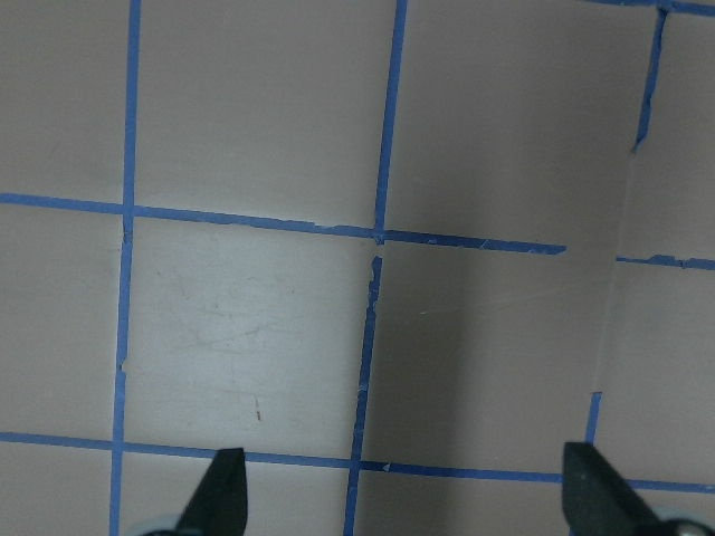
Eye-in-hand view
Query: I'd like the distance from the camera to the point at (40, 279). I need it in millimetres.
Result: 497
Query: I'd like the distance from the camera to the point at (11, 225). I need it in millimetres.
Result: 489
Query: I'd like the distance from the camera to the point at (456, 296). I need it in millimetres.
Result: 514
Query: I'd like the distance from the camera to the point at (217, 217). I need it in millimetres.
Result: 495
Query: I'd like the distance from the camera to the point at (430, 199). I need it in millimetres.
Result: 500
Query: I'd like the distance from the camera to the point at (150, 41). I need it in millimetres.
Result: 471
